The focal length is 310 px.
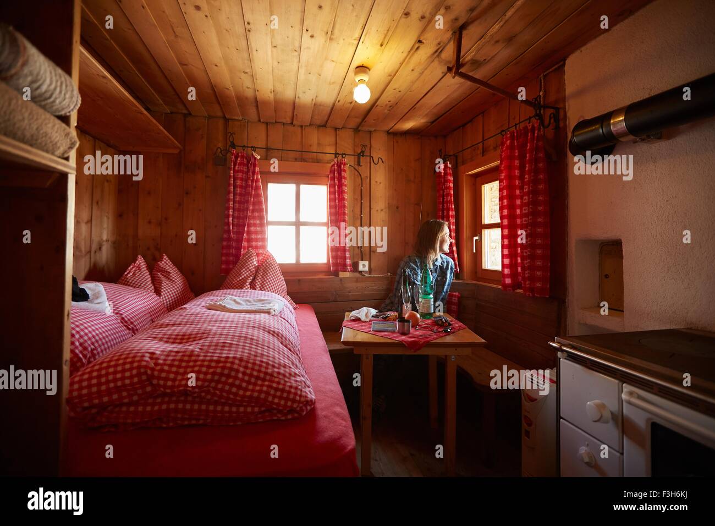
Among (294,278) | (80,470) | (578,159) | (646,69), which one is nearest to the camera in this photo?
(80,470)

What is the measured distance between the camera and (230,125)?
3260mm

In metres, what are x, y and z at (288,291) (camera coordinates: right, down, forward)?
(-0.73, 0.30, 3.23)

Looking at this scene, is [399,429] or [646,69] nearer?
[646,69]

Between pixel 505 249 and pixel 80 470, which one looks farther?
pixel 505 249

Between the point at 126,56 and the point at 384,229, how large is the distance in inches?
105

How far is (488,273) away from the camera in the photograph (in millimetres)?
3193

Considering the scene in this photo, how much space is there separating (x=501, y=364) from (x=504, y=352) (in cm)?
32

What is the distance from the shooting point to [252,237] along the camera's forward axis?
313 centimetres

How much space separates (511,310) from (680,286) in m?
1.18

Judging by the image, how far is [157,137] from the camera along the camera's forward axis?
2.73 metres

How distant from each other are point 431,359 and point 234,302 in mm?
1637

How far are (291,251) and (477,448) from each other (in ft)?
8.27

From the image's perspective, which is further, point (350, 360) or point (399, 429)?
point (350, 360)

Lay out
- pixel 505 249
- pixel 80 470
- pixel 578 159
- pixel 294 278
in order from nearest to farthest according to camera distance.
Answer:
pixel 80 470 → pixel 578 159 → pixel 505 249 → pixel 294 278

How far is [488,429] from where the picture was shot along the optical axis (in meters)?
2.03

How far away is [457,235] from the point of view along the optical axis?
3514mm

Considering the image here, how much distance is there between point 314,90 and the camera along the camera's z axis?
271 cm

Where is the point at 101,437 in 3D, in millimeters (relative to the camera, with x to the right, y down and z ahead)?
(-881, 601, 1053)

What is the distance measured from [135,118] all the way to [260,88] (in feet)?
3.30

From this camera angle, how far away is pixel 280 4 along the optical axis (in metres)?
1.75

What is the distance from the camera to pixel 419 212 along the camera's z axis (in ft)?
12.1

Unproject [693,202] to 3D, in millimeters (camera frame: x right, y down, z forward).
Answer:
(1642, -294, 1496)
